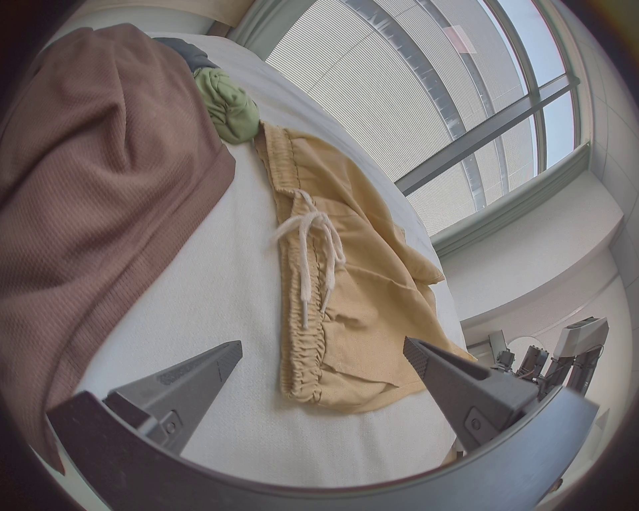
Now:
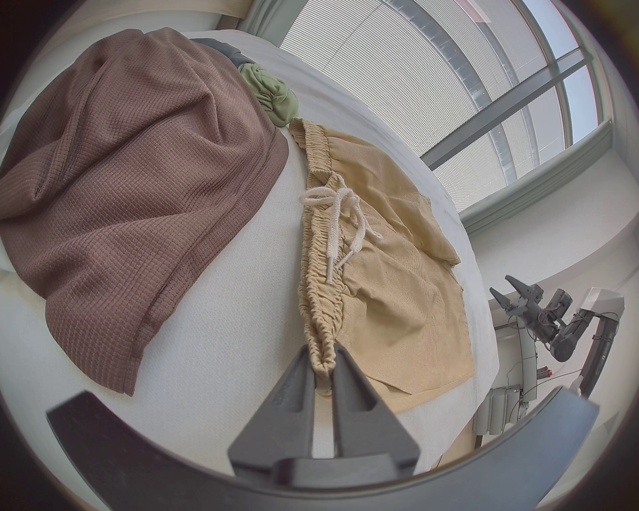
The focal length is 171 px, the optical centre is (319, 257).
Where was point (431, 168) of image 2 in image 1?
[405, 193]
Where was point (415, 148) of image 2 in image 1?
[390, 174]
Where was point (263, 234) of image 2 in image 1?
[172, 304]
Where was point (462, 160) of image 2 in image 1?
[435, 187]
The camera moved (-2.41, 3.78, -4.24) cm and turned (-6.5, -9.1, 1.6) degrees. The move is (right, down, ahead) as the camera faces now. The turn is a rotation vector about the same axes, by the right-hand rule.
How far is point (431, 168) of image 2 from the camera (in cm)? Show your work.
In image 1: (405, 193)
Lens distortion: too large to triangulate
Depth ≈ 112.4 cm
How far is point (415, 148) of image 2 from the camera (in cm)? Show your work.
In image 1: (390, 174)
Lens distortion: too large to triangulate
Depth ≈ 112.3 cm
